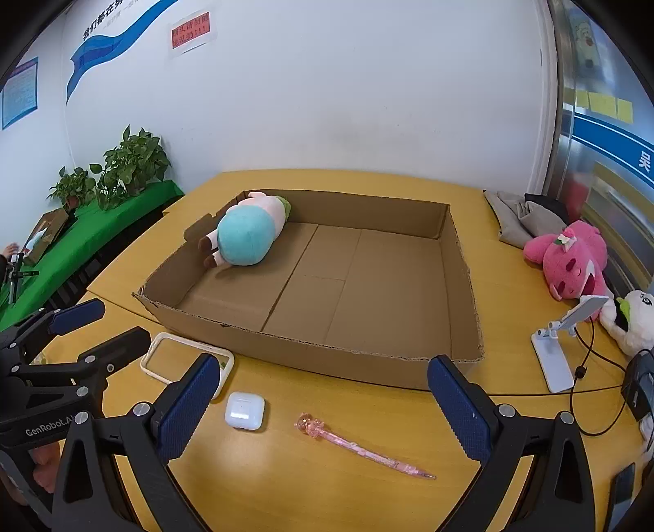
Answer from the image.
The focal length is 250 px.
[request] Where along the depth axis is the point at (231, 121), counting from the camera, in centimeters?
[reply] 83.7 cm
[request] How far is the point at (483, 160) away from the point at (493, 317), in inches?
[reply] 27.1 in
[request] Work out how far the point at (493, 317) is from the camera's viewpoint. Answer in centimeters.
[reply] 33.3 cm
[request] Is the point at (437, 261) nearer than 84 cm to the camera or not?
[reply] Yes
